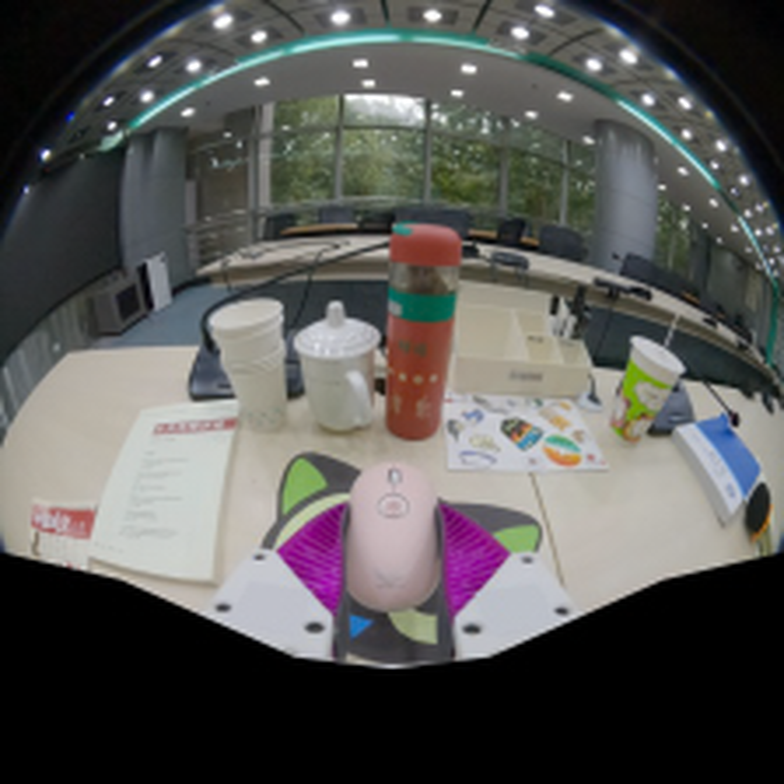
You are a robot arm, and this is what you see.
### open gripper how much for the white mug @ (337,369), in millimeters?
69 mm

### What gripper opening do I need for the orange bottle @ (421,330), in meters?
0.059 m

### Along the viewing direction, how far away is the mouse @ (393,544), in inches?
5.0 in

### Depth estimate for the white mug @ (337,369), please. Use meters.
0.285 m

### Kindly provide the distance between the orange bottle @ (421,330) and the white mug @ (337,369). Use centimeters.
8.6 cm

